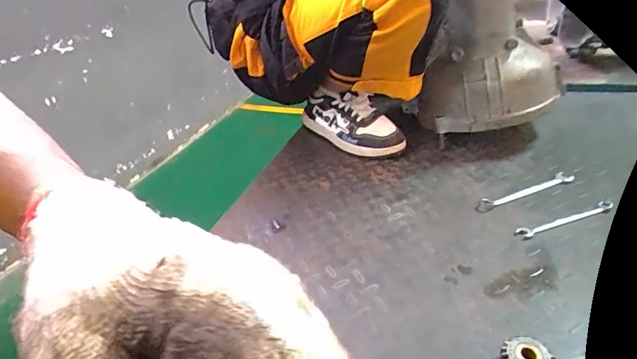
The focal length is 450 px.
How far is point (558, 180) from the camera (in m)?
0.696
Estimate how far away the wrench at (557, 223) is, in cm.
63.2
